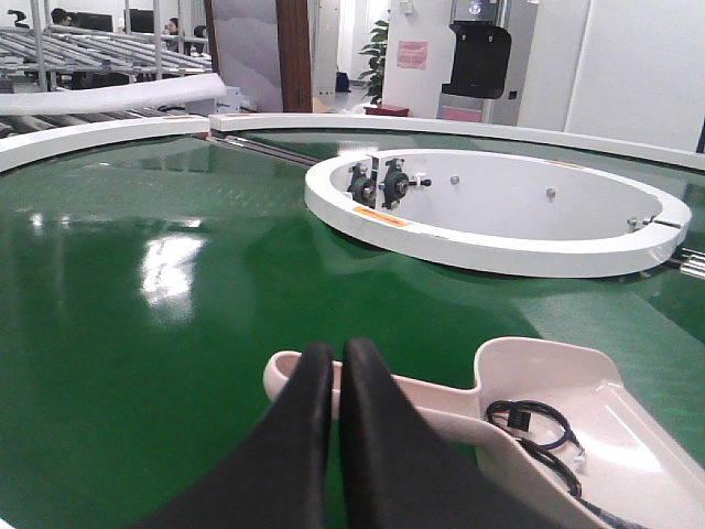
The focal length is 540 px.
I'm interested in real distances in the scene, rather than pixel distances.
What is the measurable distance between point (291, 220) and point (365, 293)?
236mm

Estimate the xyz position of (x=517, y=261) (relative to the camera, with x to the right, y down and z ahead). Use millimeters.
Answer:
(206, 23, 624)

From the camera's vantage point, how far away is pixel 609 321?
546 mm

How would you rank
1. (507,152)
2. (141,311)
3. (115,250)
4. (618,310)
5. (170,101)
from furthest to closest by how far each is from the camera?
1. (170,101)
2. (507,152)
3. (115,250)
4. (618,310)
5. (141,311)

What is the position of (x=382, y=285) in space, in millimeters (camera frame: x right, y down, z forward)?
(49, 48, 588)

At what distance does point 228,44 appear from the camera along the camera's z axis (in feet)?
7.019

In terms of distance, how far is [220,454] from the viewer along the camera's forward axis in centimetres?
33.9

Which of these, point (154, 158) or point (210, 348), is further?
point (154, 158)

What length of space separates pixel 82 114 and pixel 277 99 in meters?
0.697

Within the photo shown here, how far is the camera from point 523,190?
115.4 cm

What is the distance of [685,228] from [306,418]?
0.843 metres

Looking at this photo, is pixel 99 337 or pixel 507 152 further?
pixel 507 152

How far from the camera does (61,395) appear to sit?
0.382m

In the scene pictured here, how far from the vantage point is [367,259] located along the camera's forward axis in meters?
0.652

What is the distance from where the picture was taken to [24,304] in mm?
496

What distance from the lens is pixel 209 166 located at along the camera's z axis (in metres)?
1.042

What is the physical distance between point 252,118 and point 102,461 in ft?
4.035

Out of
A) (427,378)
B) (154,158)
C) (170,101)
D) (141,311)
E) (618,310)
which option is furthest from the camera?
(170,101)

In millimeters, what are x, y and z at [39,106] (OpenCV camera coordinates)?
(-853, -387, 1570)

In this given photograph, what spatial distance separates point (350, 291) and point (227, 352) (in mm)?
167

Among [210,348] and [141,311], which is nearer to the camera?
[210,348]

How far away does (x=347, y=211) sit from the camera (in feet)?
2.316

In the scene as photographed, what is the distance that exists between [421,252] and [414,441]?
576mm
